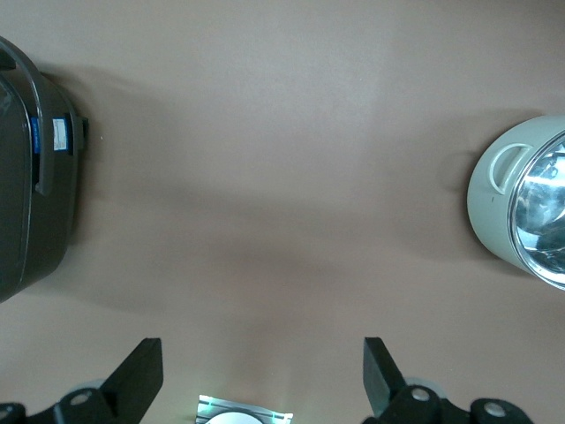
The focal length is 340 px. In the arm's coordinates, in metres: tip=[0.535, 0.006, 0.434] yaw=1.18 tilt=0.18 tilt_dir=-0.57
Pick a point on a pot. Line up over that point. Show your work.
Pot: at (502, 213)
Where the gripper would land: (287, 183)
Error right in the image ≈ 0.305 m
Error up in the image ≈ -0.026 m
Image right, in the arm's axes = (cos(yaw), sin(yaw)) = (cos(1.18), sin(1.18)) = (0.381, 0.925)
Image up, in the arm's axes = (-sin(yaw), cos(yaw)) = (-0.925, 0.381)
Move = error right · image right + error up · image up = 0.305 · (0.381, 0.925) + (-0.026) · (-0.925, 0.381) = (0.140, 0.272) m
Goal = tip + move = (0.535, 0.006) + (0.140, 0.272) = (0.675, 0.278) m
Length of the move = √(0.140² + 0.272²) = 0.306 m
Already lined up (within 0.02 m)? 0.306 ≥ 0.02, so no
